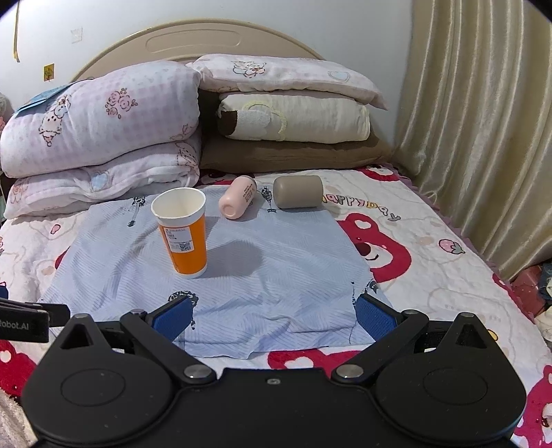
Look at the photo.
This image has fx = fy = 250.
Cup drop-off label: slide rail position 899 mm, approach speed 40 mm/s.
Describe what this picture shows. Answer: A black gripper with blue pads faces a bed with a cartoon-print bedspread, a blue-grey cloth, stacked pillows and three cup-like objects.
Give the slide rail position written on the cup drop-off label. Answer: 899 mm
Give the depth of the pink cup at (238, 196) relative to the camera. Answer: Roughly 54.4 cm.
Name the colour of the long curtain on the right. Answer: The curtain is beige.
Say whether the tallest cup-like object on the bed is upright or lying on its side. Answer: It is standing upright.
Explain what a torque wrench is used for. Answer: A torque wrench is used to tighten bolts or nuts to a set torque.
